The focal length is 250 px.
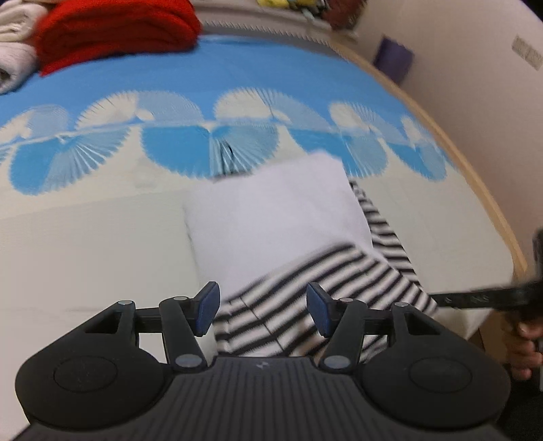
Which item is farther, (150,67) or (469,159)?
(469,159)

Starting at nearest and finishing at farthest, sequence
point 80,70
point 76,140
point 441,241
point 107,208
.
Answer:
point 107,208, point 76,140, point 441,241, point 80,70

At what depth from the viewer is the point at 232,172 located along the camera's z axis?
39.3 cm

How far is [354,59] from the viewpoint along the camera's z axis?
3.461 feet

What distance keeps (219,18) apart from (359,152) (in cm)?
108.7

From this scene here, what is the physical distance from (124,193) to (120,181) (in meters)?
0.03

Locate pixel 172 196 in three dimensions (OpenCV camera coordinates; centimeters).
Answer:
(-13.1, -4.4, 33.8)

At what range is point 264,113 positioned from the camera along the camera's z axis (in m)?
0.52

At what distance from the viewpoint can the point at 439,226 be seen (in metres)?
0.46

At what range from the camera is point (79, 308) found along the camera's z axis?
0.694 feet

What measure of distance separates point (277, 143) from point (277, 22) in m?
1.11

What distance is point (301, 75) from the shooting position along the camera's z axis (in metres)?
0.73

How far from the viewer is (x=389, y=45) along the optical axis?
100.9 cm

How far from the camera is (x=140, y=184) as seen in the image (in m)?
0.34

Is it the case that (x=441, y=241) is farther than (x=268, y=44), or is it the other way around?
(x=268, y=44)

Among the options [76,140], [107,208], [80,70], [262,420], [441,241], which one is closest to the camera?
[262,420]

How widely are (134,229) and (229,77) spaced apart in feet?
1.72

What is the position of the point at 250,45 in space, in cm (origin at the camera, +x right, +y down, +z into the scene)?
(-6.4, -73.4, 82.8)

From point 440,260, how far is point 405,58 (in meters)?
1.28

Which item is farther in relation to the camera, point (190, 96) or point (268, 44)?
point (268, 44)

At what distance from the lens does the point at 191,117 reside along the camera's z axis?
1.500 ft

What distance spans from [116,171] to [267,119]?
329 mm

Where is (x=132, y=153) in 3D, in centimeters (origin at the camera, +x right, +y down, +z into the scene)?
(-22.3, -12.3, 36.6)
